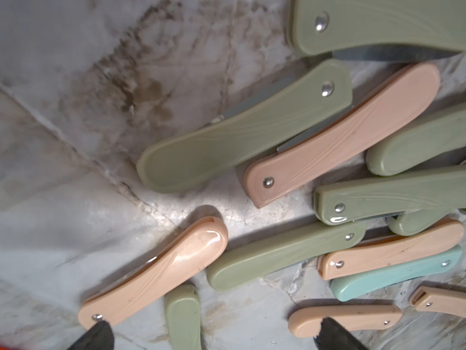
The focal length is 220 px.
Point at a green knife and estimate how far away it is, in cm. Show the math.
Position in the image: (187, 338)
Edge pixels: (169, 340), (202, 335)
Apparent span = sqrt((202 - 169)^2 + (340 - 335)^2) = 33 px
Physical span: about 2.2 cm
Distance from the camera = focal length * physical span / apparent span = 220 * 2.2 / 33 = 14.7 cm
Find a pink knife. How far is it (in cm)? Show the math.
Position in the image: (153, 270)
Edge pixels: (84, 327), (225, 226)
Apparent span = sqrt((225 - 84)^2 + (327 - 226)^2) = 173 px
Physical span: about 9.9 cm
Distance from the camera = focal length * physical span / apparent span = 220 * 9.9 / 173 = 12.6 cm
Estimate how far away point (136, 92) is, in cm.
9.0
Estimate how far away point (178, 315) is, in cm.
13.5
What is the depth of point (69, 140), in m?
0.09
